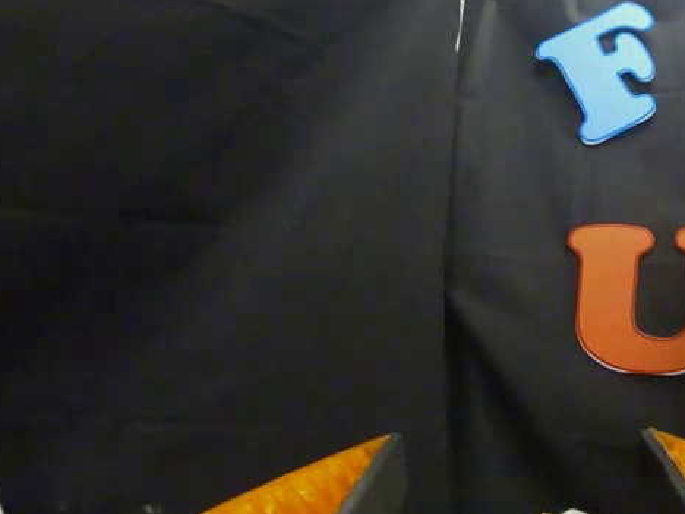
**Question:** How far does the point at [678, 341] lie from the point of view of this shot? I need it in centimetres.
**Answer:** The depth is 62.0 cm.

**Question:** What's the depth to the point at [303, 356]? I need it in centimetres.
**Answer:** I'd estimate 72.3 cm.

**Question:** how far is the point at [678, 341] from the point at [303, 356] in real life
I need it in centimetres.
**Answer:** ~62.0 cm

**Question:** The point at [584, 426] — depth? I need it in centimetres.
**Answer:** That's 72.1 cm.

**Question:** Looking from the camera, how much further away is the point at [523, 153] than the point at [231, 123]? I need it in centimetres.
**Answer:** Depth difference is 18.3 cm.

**Question:** What's the camera's distance to the point at [575, 97]? I need it in centimetres.
**Answer:** Maybe 79.5 cm.

**Question:** Give the depth of the point at [511, 492] relative to the camera. I need it in centimetres.
**Answer:** Approximately 82.2 cm.

